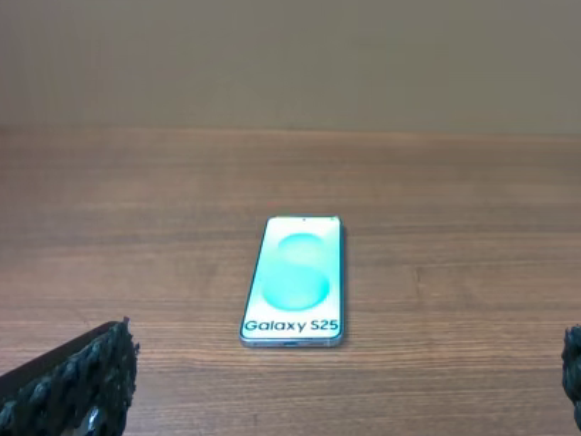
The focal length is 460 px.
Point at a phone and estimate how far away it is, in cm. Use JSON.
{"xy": [296, 297], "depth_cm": 33.7}
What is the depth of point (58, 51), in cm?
55.7
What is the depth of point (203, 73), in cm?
57.9
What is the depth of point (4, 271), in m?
0.358
